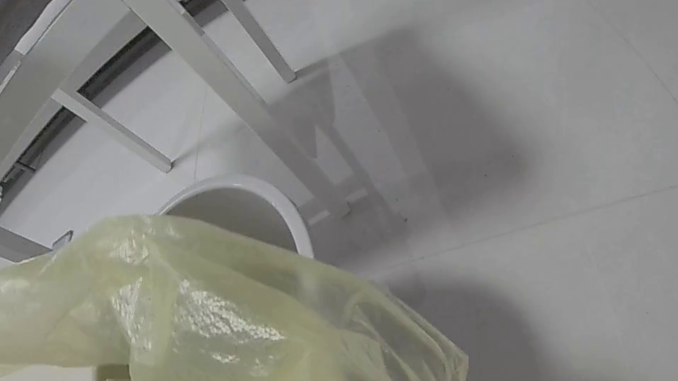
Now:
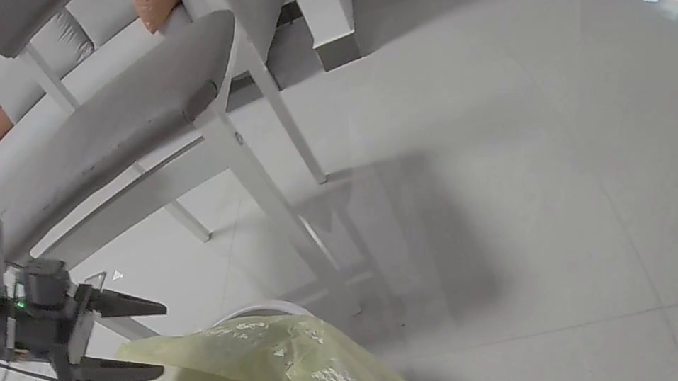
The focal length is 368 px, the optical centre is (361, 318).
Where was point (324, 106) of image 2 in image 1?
[289, 6]
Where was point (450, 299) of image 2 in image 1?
[461, 181]
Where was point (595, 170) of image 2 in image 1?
[615, 28]
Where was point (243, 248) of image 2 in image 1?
[208, 169]
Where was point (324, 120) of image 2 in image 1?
[289, 20]
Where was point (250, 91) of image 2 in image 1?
[215, 8]
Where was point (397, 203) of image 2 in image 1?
[382, 85]
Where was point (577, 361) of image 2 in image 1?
[632, 242]
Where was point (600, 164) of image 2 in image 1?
[620, 22]
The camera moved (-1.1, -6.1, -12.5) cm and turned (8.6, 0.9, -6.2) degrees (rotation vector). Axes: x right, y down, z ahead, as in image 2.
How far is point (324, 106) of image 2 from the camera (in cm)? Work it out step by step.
Match in image 1: (289, 6)
Lens distortion: too large to triangulate
Estimated depth: about 98.5 cm
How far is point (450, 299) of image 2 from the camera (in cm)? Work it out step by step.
Match in image 1: (461, 181)
Lens distortion: too large to triangulate
Estimated depth: about 59.6 cm
